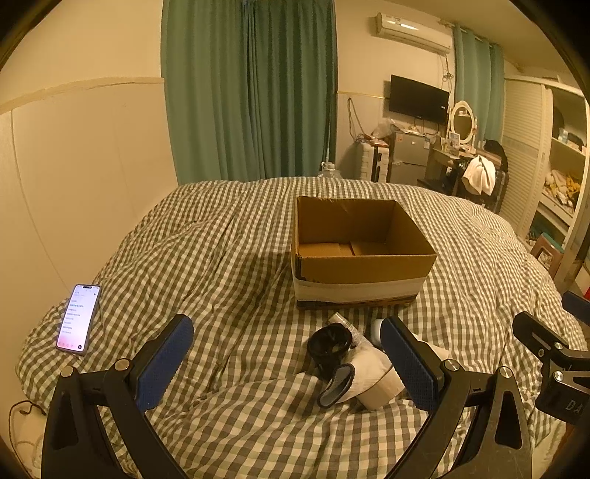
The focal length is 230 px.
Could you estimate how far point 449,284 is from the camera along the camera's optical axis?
0.390 m

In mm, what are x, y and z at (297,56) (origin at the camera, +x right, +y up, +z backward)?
(77, 1757, -1476)

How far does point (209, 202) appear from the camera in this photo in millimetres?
679

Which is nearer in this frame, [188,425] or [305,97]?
[188,425]

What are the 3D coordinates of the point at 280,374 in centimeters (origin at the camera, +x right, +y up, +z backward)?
(-1.1, -16.9, -27.7)

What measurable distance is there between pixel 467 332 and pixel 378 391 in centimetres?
22.4

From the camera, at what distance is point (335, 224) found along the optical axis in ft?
1.591

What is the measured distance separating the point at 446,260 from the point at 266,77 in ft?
6.921

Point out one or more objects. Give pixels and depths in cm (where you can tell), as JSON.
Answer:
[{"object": "lit phone", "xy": [78, 319]}, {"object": "black round container", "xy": [329, 345], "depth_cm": 30.2}, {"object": "paper band", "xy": [379, 395]}]

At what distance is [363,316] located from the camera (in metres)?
0.360

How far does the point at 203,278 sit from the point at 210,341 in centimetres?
15.4

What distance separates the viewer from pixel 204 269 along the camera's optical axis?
0.458 m

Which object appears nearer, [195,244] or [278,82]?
[195,244]

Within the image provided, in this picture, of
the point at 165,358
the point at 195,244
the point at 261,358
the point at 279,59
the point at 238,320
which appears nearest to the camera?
the point at 165,358

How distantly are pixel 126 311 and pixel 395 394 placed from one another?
0.459 metres

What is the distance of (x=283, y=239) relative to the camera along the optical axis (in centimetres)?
54.9

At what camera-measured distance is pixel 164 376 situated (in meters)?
0.070

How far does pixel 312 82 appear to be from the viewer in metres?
1.639
